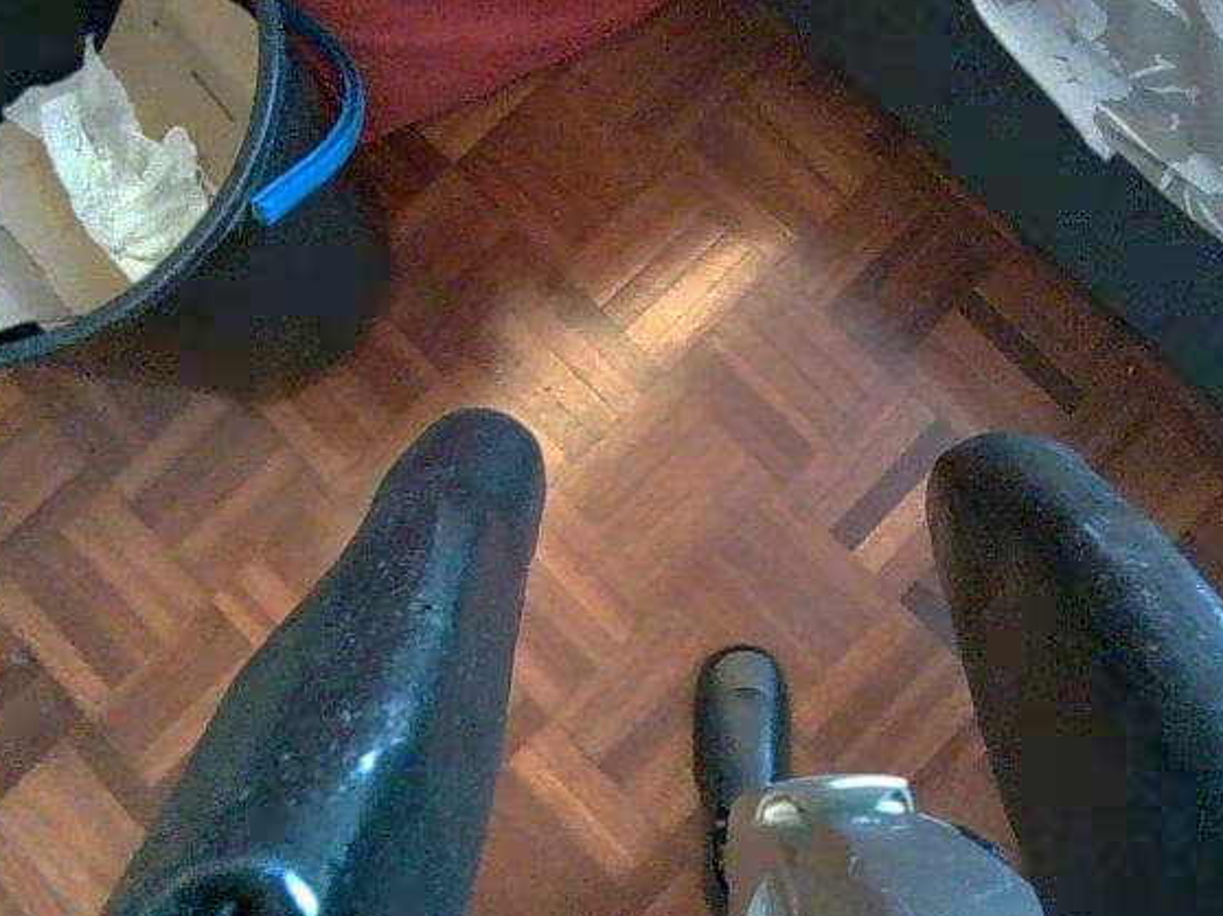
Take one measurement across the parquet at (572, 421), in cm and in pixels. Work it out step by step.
Physical size ≈ 58.7 cm
Edges: (477, 103), (694, 825)
Apparent size = √((694 - 477)² + (825 - 103)²) = 754 px
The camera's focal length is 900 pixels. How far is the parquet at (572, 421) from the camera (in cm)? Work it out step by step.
Depth = focal length × physical size / apparent size = 900 × 58.7 / 754 = 70.1 cm
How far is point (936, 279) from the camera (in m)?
0.70
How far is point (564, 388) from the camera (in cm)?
69.7
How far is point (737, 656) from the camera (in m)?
0.65
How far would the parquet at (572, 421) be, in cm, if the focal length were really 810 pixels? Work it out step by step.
Depth = focal length × physical size / apparent size = 810 × 58.7 / 754 = 63.1 cm
